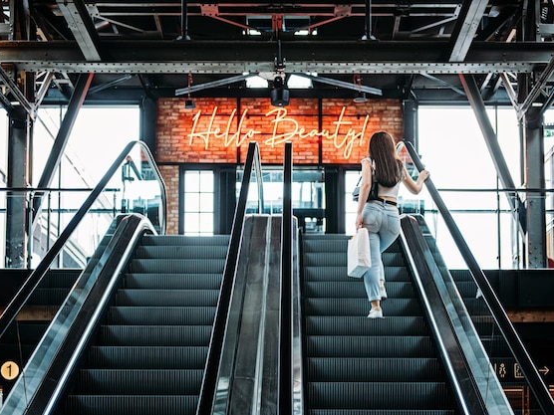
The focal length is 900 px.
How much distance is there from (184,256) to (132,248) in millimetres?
586

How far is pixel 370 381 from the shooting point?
24.0 feet

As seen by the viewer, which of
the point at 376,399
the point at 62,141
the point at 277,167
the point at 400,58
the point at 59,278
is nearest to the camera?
the point at 376,399

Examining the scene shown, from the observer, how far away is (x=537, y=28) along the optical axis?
1357 cm

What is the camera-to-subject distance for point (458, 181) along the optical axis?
18.7 m

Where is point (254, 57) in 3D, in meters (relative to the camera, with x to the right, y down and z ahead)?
(-0.30, -2.03, 12.10)

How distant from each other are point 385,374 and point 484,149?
12340 mm

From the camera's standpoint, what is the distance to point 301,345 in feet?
24.1

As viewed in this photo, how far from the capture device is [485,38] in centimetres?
1569

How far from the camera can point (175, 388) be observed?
287 inches

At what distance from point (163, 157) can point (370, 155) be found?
10.8 meters

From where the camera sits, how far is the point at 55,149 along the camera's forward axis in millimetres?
14861

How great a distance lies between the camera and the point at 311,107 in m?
18.3

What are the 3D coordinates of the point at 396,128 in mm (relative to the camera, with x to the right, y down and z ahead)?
(2442, -1615, 18370)

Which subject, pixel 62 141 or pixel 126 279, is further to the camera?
pixel 62 141

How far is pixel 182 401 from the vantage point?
6956 millimetres

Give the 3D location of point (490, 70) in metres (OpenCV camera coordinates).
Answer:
(2.95, -1.90, 12.36)

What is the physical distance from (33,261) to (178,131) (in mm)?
6693

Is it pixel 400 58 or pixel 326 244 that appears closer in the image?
pixel 326 244

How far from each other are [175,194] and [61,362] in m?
11.2

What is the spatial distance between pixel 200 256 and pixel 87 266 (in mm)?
1619

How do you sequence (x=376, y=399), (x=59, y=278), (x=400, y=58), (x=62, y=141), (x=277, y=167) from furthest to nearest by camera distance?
(x=277, y=167) → (x=62, y=141) → (x=400, y=58) → (x=59, y=278) → (x=376, y=399)

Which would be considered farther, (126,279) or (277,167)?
(277,167)
